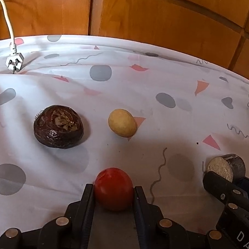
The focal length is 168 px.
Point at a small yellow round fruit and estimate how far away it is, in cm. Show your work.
Location: (122, 123)
Opposite edges: (111, 112), (134, 134)
Apparent size = sqrt((134 - 111)**2 + (134 - 112)**2) = 32 px
Real size ~ 3.1 cm
Depth = focal length * real size / apparent size = 168 * 3.1 / 32 = 16.3 cm
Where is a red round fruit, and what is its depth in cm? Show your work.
Location: (113, 192)
Opposite edges: (113, 167), (113, 211)
Apparent size = 211 - 167 = 44 px
Real size ~ 3.0 cm
Depth = focal length * real size / apparent size = 168 * 3.0 / 44 = 11.5 cm
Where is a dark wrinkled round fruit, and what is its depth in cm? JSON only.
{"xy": [59, 127], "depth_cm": 13.2}
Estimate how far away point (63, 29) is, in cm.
30.2
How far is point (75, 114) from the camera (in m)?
0.148
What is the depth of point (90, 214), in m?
0.093
